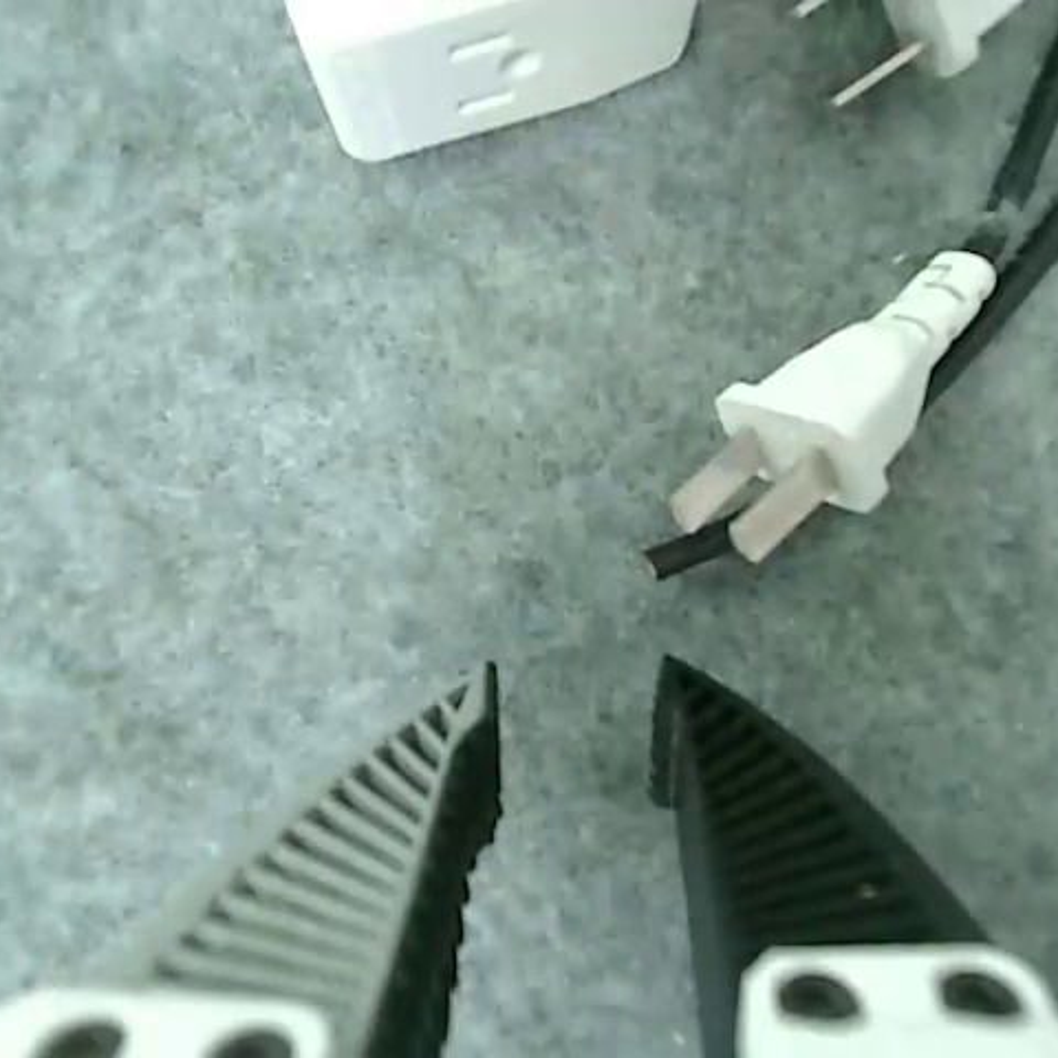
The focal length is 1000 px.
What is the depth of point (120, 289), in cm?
12.3
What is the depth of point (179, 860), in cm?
12.2
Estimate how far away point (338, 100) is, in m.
0.110
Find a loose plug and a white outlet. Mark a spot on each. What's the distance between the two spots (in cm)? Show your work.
Loose plug: pixel (849, 422), depth ≈ 10.8 cm
White outlet: pixel (490, 54), depth ≈ 11.0 cm
Offset in the image plane ≈ 5.6 cm
Depth offset = 11.0 - 10.8 = 0.2 cm
Straight-line distance = √(offset in the image plane² + depth offset²) = √(5.6² + 0.2²) = 5.6 cm
